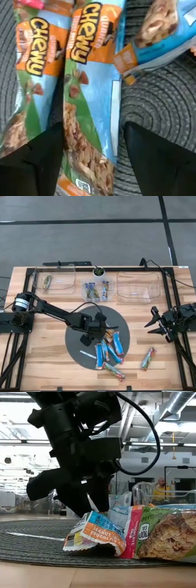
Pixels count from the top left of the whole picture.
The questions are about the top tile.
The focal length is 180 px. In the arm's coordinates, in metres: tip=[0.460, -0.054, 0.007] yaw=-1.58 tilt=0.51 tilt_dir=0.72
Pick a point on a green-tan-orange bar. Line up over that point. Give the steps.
Green-tan-orange bar: at (89, 109)
Where the gripper would land: (96, 130)
Error right in the picture ≈ 0.001 m
Error up in the picture ≈ 0.014 m
Picture right, in the arm's axes = (cos(yaw), sin(yaw)) = (cos(-1.58), sin(-1.58)) = (-0.009, -1.000)
Picture up, in the arm's axes = (-sin(yaw), cos(yaw)) = (1.000, -0.009)
Move = error right × picture right + error up × picture up = 0.001 × (-0.009, -1.000) + 0.014 × (1.000, -0.009) = (0.014, -0.001) m
New position = tip + move = (0.460, -0.054) + (0.014, -0.001) = (0.474, -0.055) m
Distance to move = √(0.014² + (-0.001)²) = 0.014 m
Lined up to begin with (within 0.02 m)? 0.014 < 0.02, so yes
